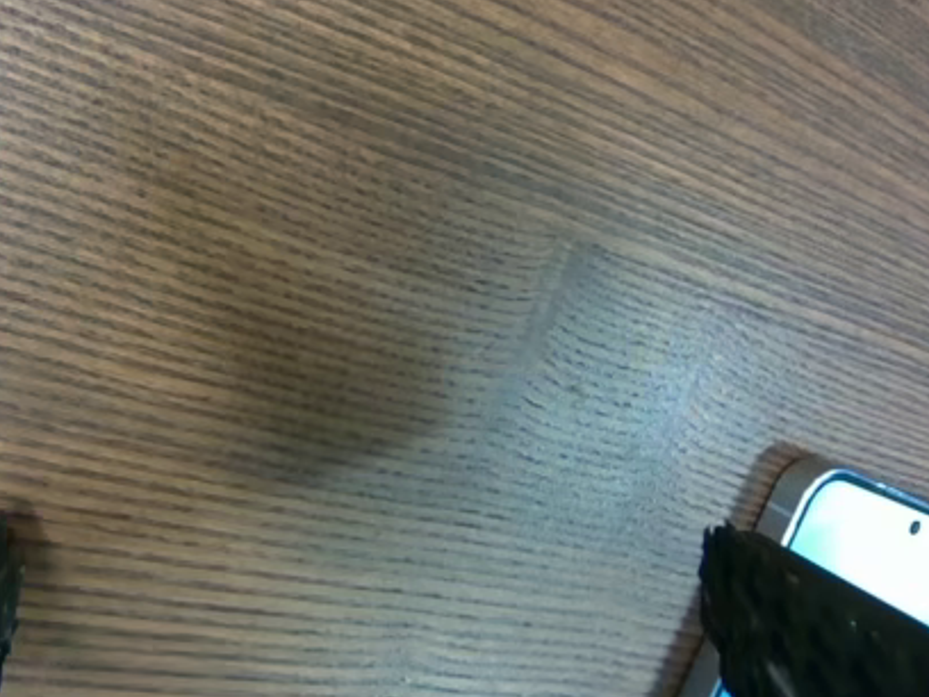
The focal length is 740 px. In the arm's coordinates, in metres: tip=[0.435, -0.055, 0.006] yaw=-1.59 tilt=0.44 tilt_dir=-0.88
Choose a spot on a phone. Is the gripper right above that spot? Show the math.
Phone: pixel (900, 547)
Where the gripper would land: (321, 497)
Gap right in the image ≈ 0.128 m
Gap up in the image ≈ -0.028 m
Image right, in the arm's axes = (cos(yaw), sin(yaw)) = (cos(-1.59), sin(-1.59)) = (-0.019, -1.000)
Image up, in the arm's axes = (-sin(yaw), cos(yaw)) = (1.000, -0.019)
Move = gap right * image right + gap up * image up = 0.128 * (-0.019, -1.000) + (-0.028) * (1.000, -0.019) = (-0.030, -0.127) m
Goal = tip + move = (0.435, -0.055) + (-0.030, -0.127) = (0.405, -0.182) m
Length of the move = sqrt((-0.030)^2 + (-0.127)^2) = 0.130 m
Lined up (within 0.02 m)? 0.130 >= 0.02, so no
